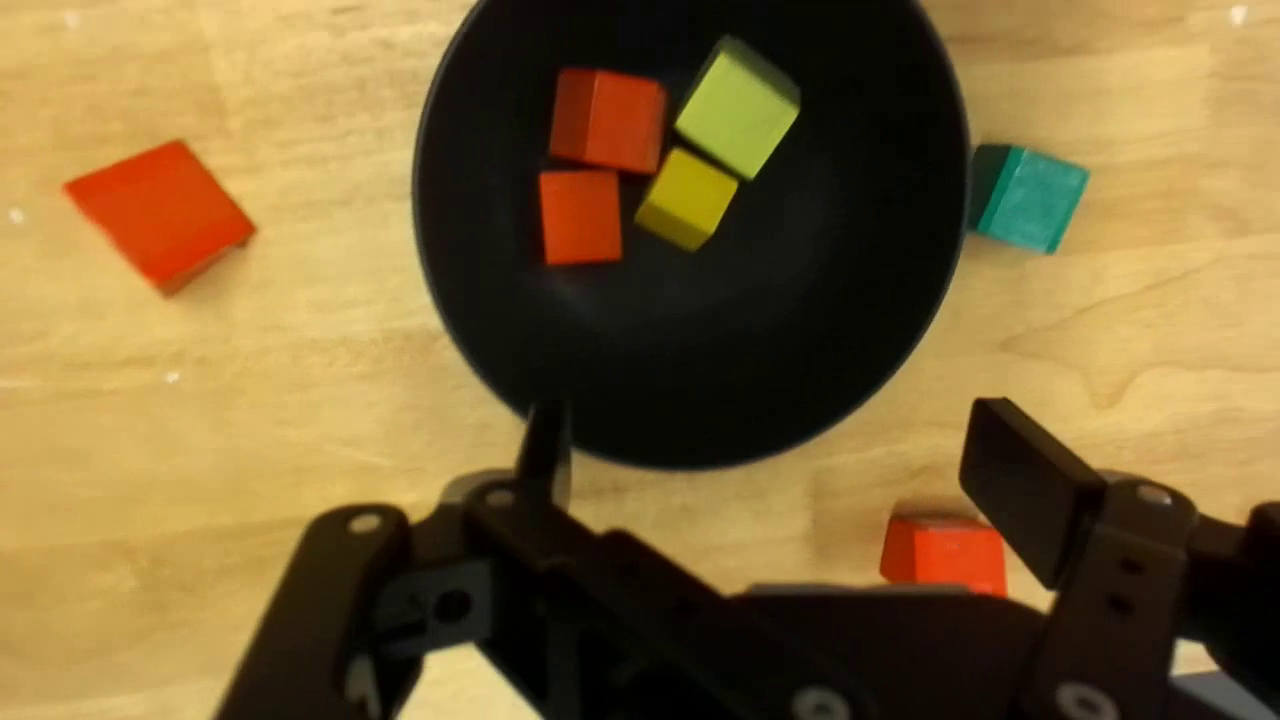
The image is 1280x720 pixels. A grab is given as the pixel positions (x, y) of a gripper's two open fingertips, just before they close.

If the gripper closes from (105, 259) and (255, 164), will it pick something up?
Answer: Yes

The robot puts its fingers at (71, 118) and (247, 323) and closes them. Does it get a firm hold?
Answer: Yes

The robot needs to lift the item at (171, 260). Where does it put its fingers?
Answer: [[89, 115], [253, 308]]

